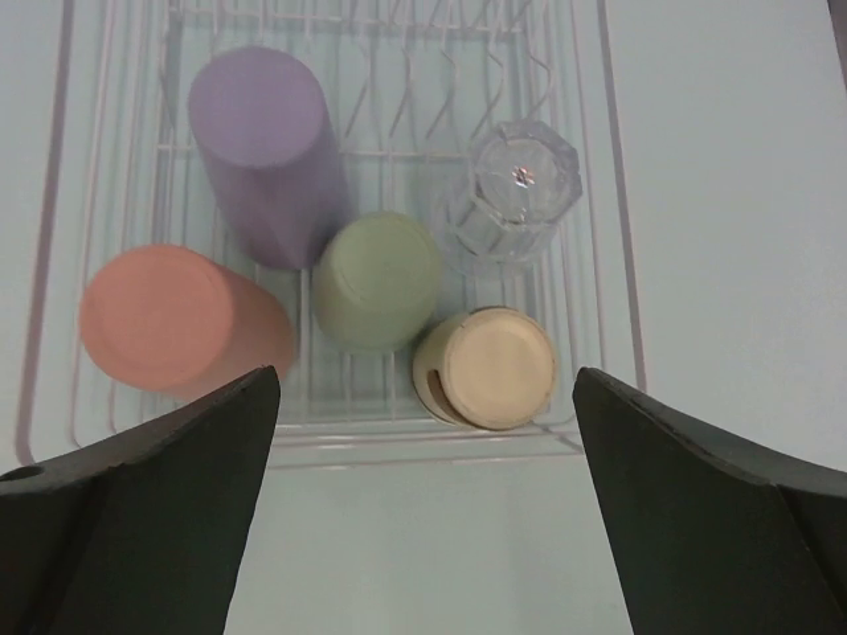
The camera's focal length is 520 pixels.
(1) Scanning this photo from bottom to top, which of the beige cup seen at <483, 369> or the lilac cup seen at <257, 105> do you reach last?
a: the beige cup
b: the lilac cup
Solution: b
(2) Horizontally in the camera view, the space between the lilac cup seen at <257, 105> and the beige cup seen at <483, 369> lies on which side of the beige cup seen at <483, 369>, left or right?
a: right
b: left
Solution: b
(3) For the lilac cup seen at <257, 105> to have a larger x coordinate than the beige cup seen at <483, 369>, which way must the x-axis increase across the image: right or left?
a: right
b: left
Solution: b
